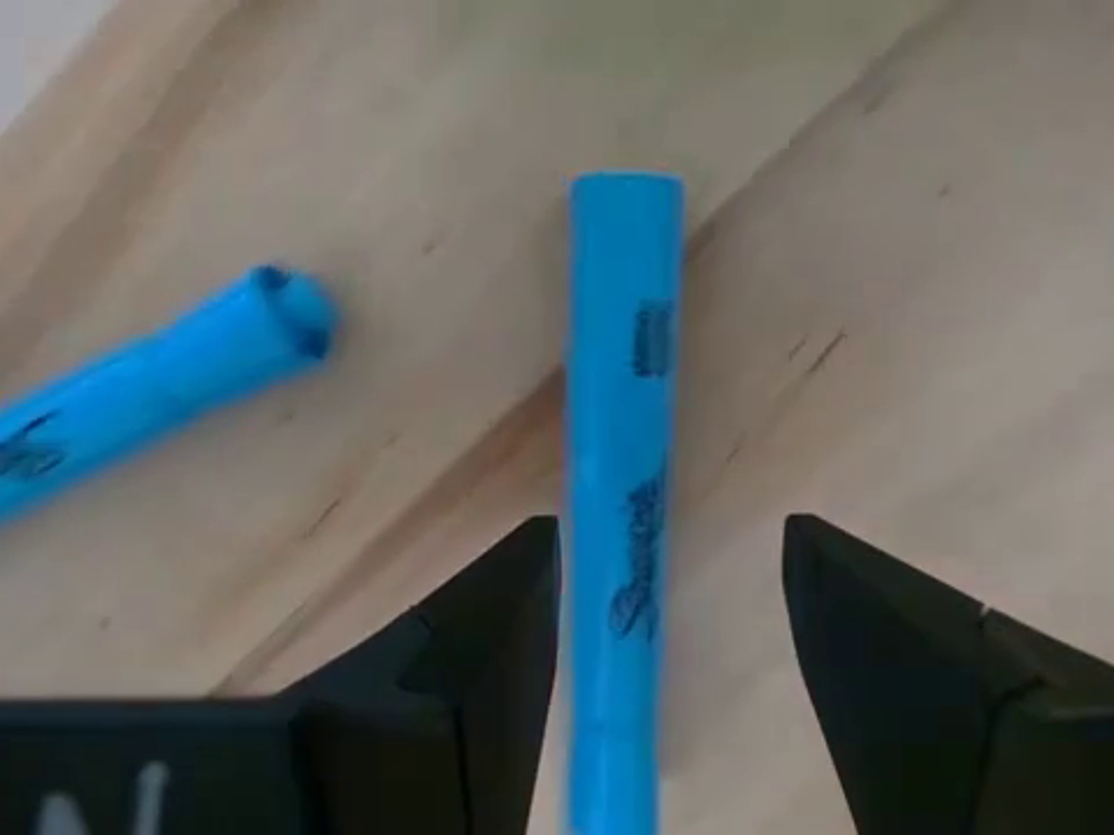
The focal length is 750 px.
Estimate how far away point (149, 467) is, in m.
0.138
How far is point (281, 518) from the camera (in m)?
0.140
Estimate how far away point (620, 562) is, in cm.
12.3
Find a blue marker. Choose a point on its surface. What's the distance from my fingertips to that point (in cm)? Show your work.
Where the fingertips would meet: at (678, 555), depth ≈ 11.0 cm
Blue marker: at (256, 335), depth ≈ 11.8 cm
Ahead = object depth - fingertip depth = 11.8 - 11.0 = 0.8 cm
Right of the fingertips ≈ -6.6 cm
Down from the fingertips ≈ -3.3 cm
Straight-line distance = √(ahead² + right² + down²) = √(0.8² + (-6.6)² + (-3.3)²) = 7.4 cm
